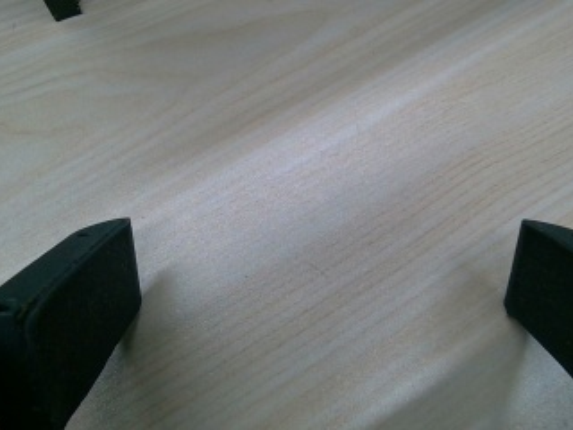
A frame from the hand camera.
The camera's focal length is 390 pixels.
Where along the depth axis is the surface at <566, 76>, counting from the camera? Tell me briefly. The scene depth at the surface at <566, 76> is 0.134 m.
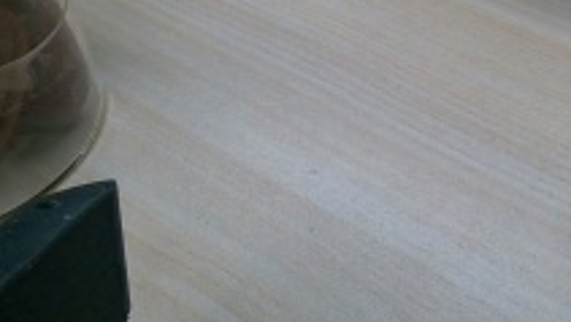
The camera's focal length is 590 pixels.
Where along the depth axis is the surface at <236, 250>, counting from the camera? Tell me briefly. The scene depth at the surface at <236, 250> is 0.121 m.
